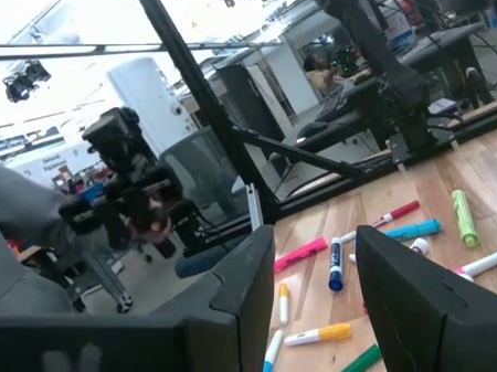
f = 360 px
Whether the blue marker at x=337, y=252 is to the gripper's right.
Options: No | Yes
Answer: Yes
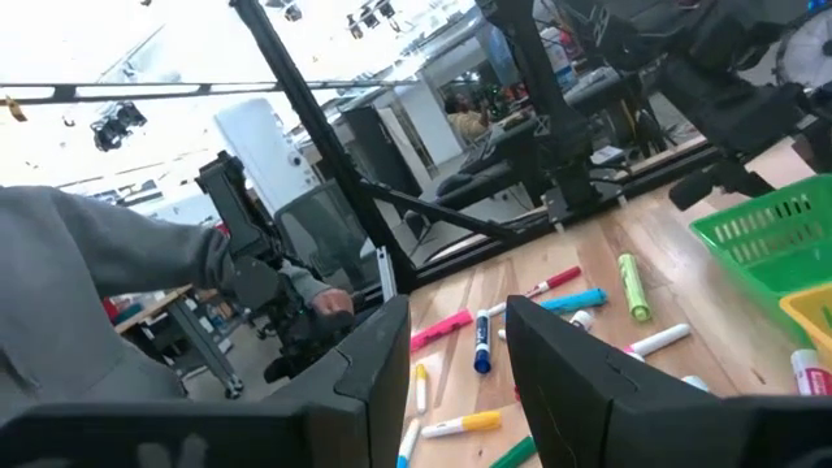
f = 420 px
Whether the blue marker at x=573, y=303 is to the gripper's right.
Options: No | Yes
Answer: Yes
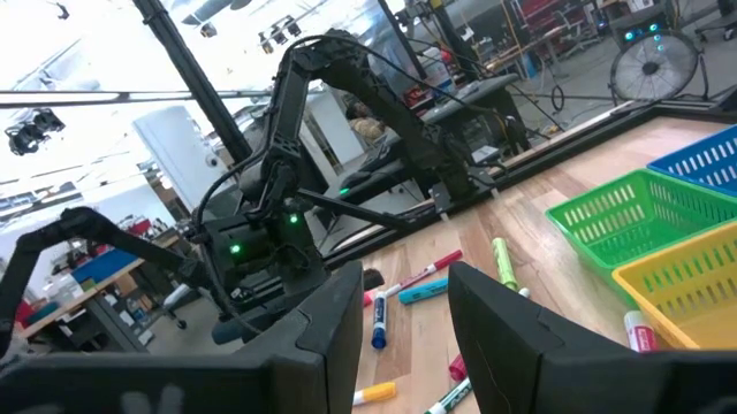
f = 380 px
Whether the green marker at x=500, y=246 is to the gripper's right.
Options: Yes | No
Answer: Yes
